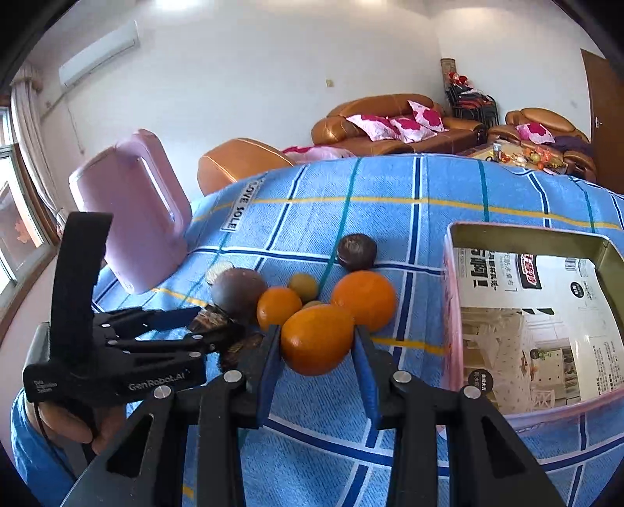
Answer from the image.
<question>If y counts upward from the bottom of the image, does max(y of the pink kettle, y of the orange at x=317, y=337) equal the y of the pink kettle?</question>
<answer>Yes</answer>
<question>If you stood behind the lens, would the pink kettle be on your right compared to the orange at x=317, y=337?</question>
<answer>No</answer>
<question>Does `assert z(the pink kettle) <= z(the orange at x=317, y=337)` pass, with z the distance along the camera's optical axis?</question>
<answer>No</answer>
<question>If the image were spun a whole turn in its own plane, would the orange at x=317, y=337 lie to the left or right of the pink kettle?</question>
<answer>Right</answer>
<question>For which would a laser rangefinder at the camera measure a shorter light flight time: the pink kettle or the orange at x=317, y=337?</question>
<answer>The orange</answer>
